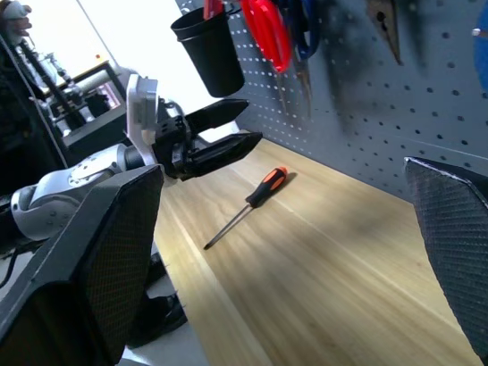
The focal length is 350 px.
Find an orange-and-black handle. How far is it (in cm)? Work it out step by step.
Position in the image: (276, 178)
Edges: (250, 205), (286, 169)
Span in the image = √((286 - 250)² + (205 - 169)²) = 51 px
True span ≈ 8.4 cm
Depth = focal length × true span / span in the image = 350 × 8.4 / 51 = 57.6 cm
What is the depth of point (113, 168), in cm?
34.7
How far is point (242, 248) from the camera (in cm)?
48.7
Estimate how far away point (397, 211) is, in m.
0.419
